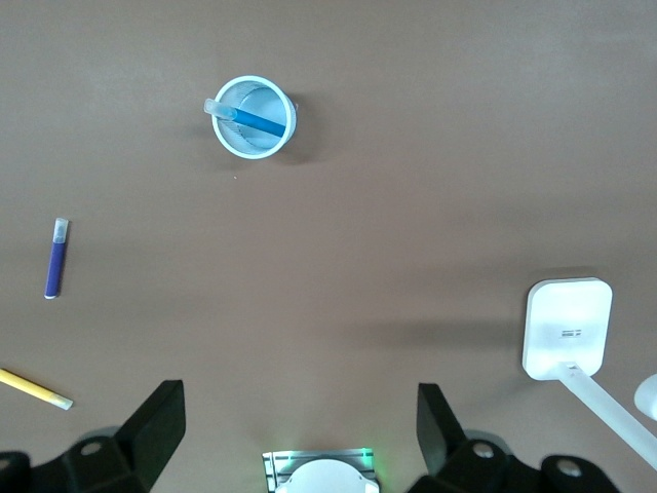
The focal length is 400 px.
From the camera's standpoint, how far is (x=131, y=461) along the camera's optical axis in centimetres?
11.3

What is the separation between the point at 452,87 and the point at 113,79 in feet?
1.48

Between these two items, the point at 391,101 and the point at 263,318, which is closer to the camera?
the point at 391,101

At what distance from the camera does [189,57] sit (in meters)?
0.52

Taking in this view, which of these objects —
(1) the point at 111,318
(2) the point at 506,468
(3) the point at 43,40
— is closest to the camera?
(2) the point at 506,468

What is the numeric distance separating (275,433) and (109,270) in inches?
15.26

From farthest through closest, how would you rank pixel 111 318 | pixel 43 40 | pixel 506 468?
1. pixel 111 318
2. pixel 43 40
3. pixel 506 468

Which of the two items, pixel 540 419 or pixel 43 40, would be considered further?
pixel 540 419

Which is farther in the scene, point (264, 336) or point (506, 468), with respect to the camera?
point (264, 336)

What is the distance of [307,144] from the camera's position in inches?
21.54

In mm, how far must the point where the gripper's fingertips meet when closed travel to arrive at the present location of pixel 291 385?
527

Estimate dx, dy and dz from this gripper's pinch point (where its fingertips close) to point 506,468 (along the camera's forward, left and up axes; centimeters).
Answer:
(-6.4, -5.5, 0.4)

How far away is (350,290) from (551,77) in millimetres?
399

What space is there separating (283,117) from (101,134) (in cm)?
25.8

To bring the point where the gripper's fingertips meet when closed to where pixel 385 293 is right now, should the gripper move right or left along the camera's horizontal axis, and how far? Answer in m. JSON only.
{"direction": "right", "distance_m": 0.094}

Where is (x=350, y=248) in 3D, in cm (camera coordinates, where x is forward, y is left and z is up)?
(58.9, -2.9, 0.0)

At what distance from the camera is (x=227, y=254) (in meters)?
0.60

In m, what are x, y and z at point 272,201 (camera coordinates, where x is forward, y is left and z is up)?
(0.572, 0.084, 0.066)

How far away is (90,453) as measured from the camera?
0.10 m

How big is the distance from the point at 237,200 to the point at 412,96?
0.28m

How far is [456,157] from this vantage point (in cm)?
54.8

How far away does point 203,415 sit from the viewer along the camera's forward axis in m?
0.68

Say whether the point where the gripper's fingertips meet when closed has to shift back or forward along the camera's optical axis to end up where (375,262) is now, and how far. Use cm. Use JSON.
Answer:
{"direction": "forward", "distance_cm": 43.1}

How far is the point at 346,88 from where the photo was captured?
0.53 metres

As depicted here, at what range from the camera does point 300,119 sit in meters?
0.54

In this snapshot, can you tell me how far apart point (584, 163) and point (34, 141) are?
770 mm

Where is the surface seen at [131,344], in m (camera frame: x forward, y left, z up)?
(0.644, 0.325, -0.157)
